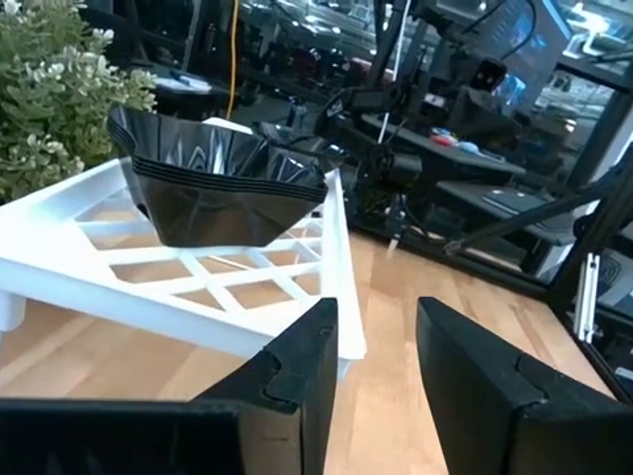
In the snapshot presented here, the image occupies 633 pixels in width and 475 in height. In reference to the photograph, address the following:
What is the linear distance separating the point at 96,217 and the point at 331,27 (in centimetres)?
323.1

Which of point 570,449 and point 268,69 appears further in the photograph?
point 268,69

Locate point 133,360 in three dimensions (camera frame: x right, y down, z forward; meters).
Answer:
(-0.132, 0.089, 0.310)

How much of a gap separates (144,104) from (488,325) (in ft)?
1.677

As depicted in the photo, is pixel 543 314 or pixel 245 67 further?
pixel 245 67

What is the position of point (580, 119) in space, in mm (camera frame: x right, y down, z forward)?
(1270, -566, 2010)

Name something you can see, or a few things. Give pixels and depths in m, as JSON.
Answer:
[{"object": "ruffled black dish", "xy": [230, 178], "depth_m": 0.169}]

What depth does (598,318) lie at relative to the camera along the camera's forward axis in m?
0.771

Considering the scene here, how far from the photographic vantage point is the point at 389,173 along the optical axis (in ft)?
2.305

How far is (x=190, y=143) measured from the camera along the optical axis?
0.234 meters

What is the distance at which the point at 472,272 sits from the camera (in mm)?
772

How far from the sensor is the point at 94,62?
276mm

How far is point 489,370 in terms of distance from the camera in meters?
0.068

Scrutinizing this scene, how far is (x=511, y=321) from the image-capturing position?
63.7 centimetres

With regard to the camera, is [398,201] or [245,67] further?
[245,67]

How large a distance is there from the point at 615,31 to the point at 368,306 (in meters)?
1.967

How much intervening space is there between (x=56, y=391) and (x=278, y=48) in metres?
3.235

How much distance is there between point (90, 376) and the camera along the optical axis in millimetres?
285
